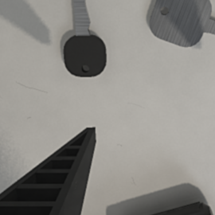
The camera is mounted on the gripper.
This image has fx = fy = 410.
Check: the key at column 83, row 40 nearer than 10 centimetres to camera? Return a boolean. False
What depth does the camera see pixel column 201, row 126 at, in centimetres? 21.8 centimetres
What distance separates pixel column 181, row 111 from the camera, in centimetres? 21.7 centimetres
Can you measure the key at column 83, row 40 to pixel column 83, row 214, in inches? 4.2 inches
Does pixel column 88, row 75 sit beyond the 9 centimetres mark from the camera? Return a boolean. True
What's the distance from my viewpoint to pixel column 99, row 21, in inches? 8.1 inches
